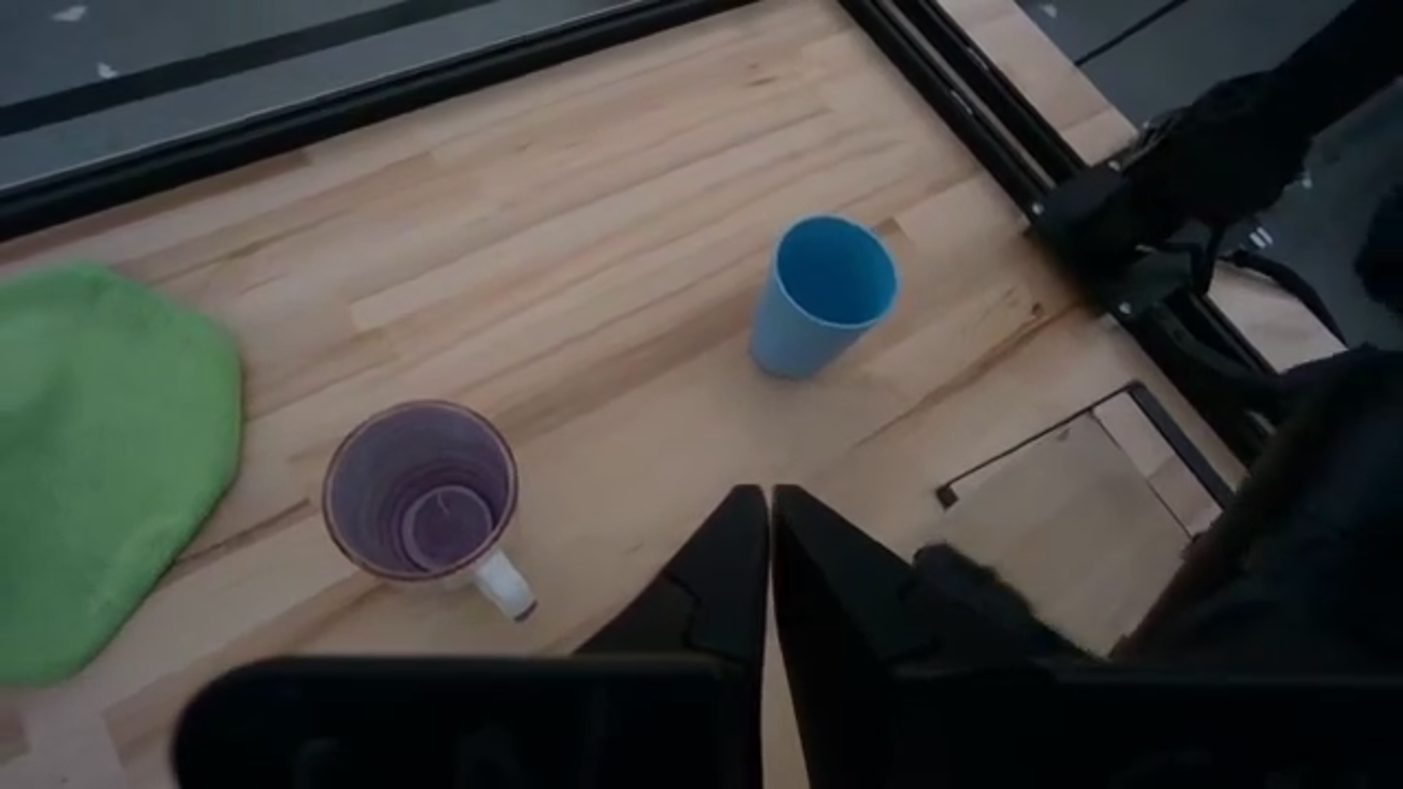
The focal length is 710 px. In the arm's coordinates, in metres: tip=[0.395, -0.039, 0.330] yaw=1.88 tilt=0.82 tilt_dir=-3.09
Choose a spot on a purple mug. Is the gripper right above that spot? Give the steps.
Purple mug: pixel (421, 472)
Where the gripper would land: (575, 677)
Gap right in the image ~ -0.094 m
Gap up in the image ~ 0.099 m
Image right, in the arm's axes = (cos(yaw), sin(yaw)) = (cos(1.88), sin(1.88)) = (-0.304, 0.953)
Image up, in the arm's axes = (-sin(yaw), cos(yaw)) = (-0.953, -0.304)
Move = gap right * image right + gap up * image up = -0.094 * (-0.304, 0.953) + 0.099 * (-0.953, -0.304) = (-0.066, -0.120) m
New position = tip + move = (0.395, -0.039) + (-0.066, -0.120) = (0.329, -0.159) m
Distance to move = sqrt((-0.066)**2 + (-0.120)**2) = 0.137 m
Lined up (within 0.02 m)? 0.137 >= 0.02, so no
